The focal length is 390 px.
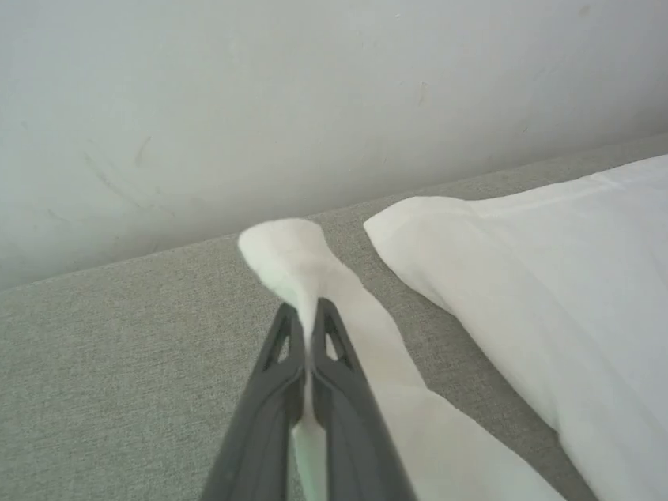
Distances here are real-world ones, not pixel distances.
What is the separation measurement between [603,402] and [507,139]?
260 millimetres

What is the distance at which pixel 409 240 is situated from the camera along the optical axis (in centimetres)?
24.4

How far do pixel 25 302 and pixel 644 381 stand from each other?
35.6 centimetres

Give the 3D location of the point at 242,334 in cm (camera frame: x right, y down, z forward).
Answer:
(-5.1, 4.7, 21.6)

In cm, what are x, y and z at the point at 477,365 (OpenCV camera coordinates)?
(7.2, 5.8, 19.6)

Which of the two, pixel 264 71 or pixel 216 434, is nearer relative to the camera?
pixel 216 434

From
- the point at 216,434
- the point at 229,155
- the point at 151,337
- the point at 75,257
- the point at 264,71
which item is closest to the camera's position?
the point at 216,434

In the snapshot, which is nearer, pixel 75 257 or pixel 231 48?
pixel 231 48

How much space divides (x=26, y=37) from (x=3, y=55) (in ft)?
0.070

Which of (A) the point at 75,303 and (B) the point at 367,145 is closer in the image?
(A) the point at 75,303

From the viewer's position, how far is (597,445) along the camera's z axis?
0.549ft

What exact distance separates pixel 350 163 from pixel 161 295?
0.656ft

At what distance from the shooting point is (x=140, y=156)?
0.307 m

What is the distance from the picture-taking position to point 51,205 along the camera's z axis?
0.330 metres

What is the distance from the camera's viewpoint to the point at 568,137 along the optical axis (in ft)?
1.242

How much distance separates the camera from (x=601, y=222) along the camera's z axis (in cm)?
25.6

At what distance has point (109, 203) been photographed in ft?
1.123

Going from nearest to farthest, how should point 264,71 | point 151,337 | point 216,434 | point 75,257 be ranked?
point 216,434
point 151,337
point 264,71
point 75,257

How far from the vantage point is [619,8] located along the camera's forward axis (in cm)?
27.4

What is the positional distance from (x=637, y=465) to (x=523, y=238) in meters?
0.132

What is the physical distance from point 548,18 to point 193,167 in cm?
29.2

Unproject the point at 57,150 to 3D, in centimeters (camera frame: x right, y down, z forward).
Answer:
(-21.2, -7.7, 28.7)

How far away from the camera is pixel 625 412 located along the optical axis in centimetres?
17.4
